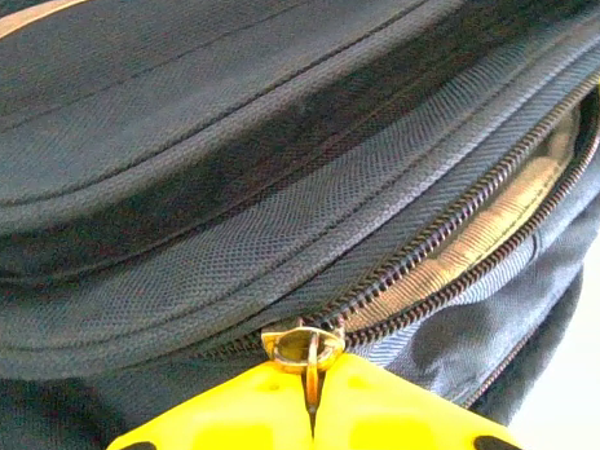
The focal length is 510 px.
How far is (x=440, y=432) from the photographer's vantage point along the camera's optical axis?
0.067 metres

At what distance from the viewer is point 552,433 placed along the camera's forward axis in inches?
10.81

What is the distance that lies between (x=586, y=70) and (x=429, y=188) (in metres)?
0.052

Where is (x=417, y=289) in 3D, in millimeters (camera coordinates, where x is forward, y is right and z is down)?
(112, 26, 14)

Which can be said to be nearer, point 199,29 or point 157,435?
point 157,435

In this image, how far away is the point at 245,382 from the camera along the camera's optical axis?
8.2 cm

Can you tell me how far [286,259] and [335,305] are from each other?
0.041 ft

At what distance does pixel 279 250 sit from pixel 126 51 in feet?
0.188

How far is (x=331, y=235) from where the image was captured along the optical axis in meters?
0.095

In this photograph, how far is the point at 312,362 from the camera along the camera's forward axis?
3.37 inches

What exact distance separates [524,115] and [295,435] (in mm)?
83

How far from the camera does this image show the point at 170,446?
0.065 metres

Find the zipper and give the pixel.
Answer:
(457, 216)

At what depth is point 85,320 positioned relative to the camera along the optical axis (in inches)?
3.85

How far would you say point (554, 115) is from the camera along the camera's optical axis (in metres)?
0.111

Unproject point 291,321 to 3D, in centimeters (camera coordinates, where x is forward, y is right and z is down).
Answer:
(9.3, -0.1, 1.7)

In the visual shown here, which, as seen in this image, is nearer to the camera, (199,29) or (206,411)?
(206,411)
